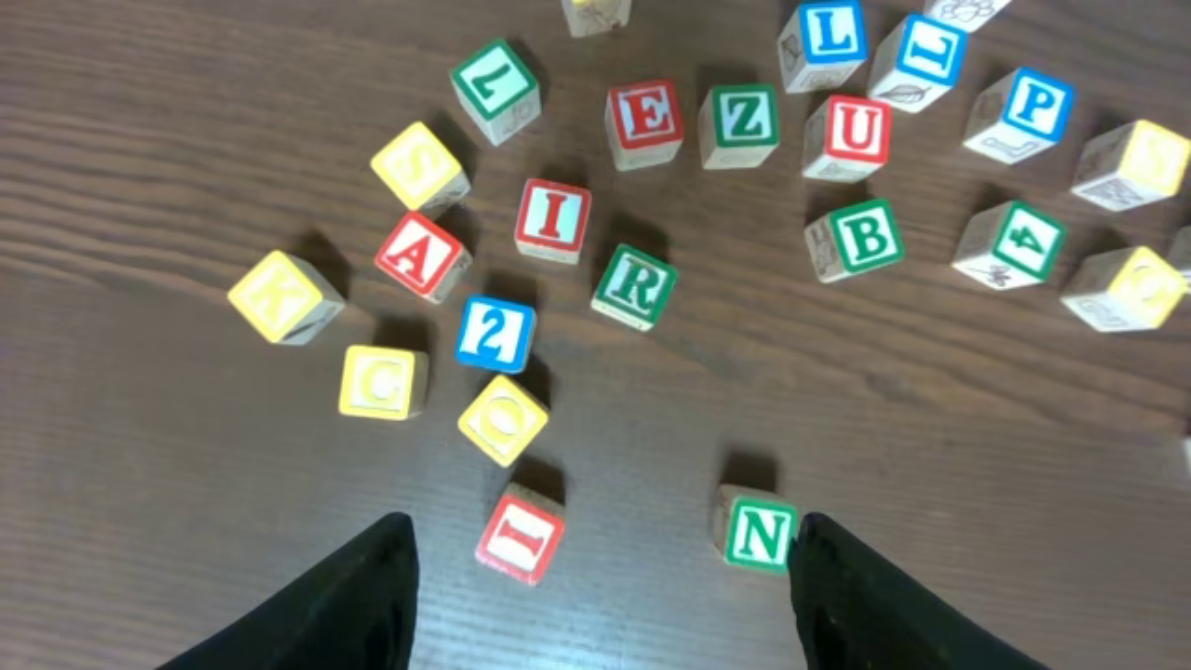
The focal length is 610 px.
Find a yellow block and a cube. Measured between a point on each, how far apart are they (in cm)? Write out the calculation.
Yellow block: pixel (507, 417), depth ≈ 26.5 cm
Cube: pixel (1130, 168), depth ≈ 28.7 cm
Gap across the image ≈ 31.7 cm
Depth gap = 28.7 − 26.5 = 2.2 cm
Total distance = √(gap across the image² + depth gap²) = √(31.7² + 2.2²) = 31.8 cm
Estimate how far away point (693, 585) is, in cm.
29.4
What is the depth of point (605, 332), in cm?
29.8
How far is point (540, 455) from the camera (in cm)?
29.4
